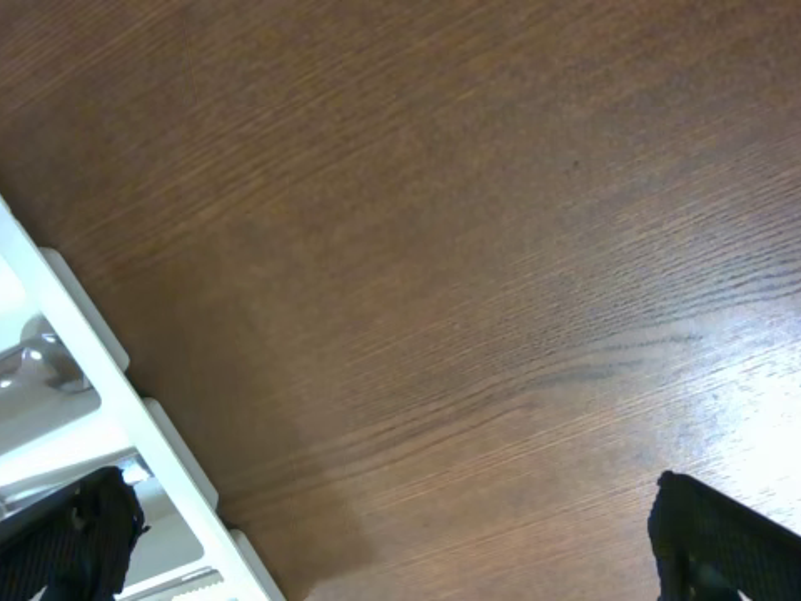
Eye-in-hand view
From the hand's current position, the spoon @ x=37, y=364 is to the left.
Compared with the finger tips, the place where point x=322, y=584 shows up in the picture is lower.
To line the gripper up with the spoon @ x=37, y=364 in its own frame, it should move 229mm to the left and 111mm down.
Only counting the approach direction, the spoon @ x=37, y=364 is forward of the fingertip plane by 224mm.
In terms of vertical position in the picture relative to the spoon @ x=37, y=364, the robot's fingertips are further down.
